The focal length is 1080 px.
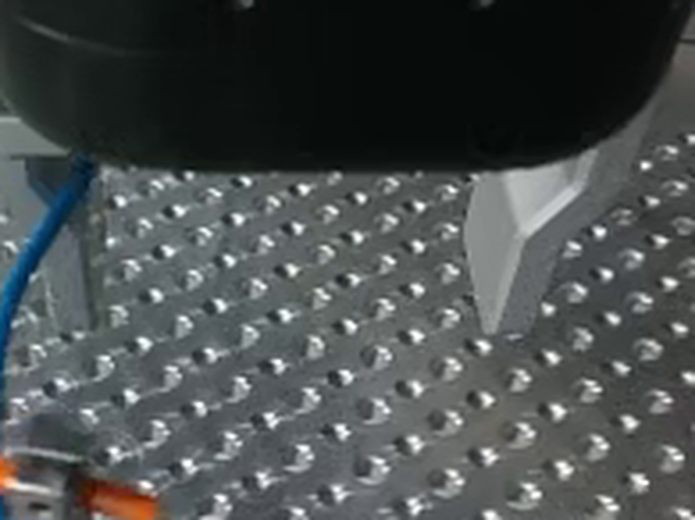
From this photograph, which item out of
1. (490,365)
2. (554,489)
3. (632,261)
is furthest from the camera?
(632,261)

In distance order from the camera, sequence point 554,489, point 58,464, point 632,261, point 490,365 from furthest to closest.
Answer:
1. point 632,261
2. point 490,365
3. point 554,489
4. point 58,464

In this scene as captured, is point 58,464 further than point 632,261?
No

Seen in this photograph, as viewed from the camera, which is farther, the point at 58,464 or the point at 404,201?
the point at 404,201

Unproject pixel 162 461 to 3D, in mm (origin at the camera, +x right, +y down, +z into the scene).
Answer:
(-49, 54, 288)

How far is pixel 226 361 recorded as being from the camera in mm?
315

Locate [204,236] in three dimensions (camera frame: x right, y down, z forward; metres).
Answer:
(-0.047, -0.008, 0.354)

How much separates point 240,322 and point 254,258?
28 millimetres

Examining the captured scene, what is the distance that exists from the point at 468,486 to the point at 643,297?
100 millimetres

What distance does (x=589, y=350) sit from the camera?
339 mm

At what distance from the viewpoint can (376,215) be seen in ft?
1.22

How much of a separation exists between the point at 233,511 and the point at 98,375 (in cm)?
5.9

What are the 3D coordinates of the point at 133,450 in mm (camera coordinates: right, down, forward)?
(-57, 52, 288)

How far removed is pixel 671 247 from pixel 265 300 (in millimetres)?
140

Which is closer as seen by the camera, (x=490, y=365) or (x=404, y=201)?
(x=490, y=365)

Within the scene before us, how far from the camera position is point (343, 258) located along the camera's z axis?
0.35 meters

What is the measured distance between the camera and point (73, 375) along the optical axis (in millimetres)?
303

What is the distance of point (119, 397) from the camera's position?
0.990 feet

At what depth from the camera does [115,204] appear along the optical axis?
36.0 centimetres

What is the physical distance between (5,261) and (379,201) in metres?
0.13

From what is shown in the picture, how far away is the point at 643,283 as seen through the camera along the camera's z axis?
1.195 feet

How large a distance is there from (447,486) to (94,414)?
0.10 metres

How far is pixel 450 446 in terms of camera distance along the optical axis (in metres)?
0.30
